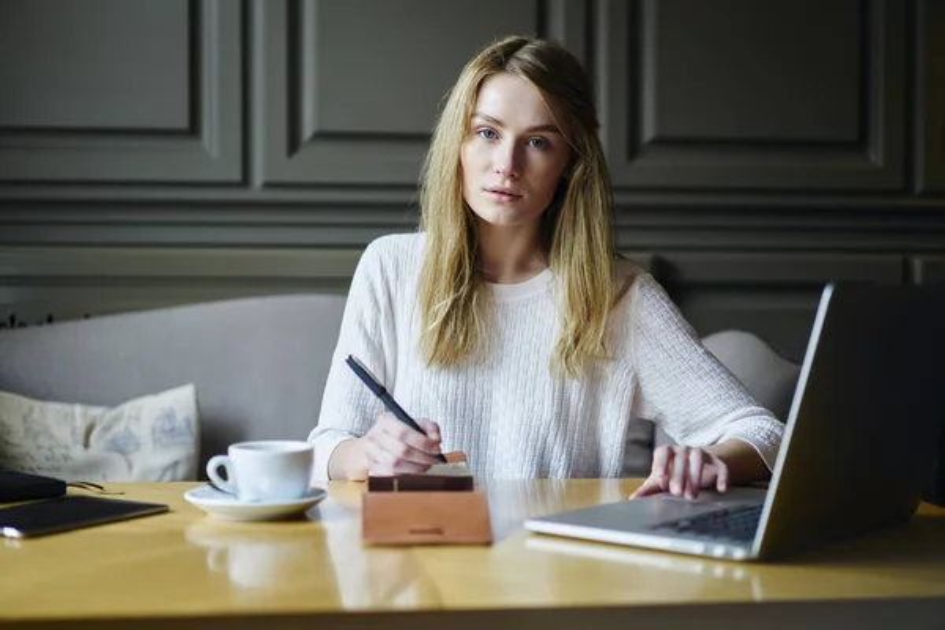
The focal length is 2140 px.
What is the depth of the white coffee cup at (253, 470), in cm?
179.7
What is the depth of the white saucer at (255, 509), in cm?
177.9
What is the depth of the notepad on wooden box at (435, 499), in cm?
169.2
